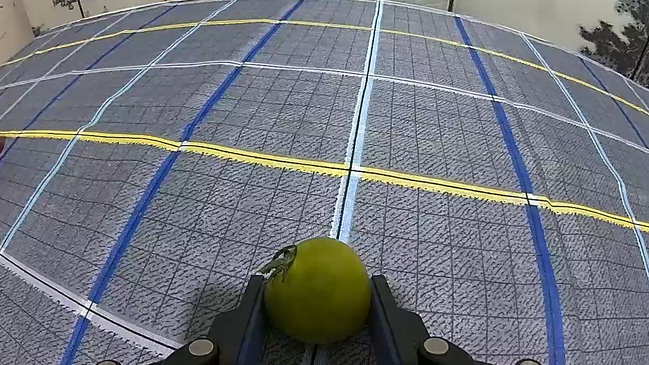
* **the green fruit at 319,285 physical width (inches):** 1.4
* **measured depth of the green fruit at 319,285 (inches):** 3.8
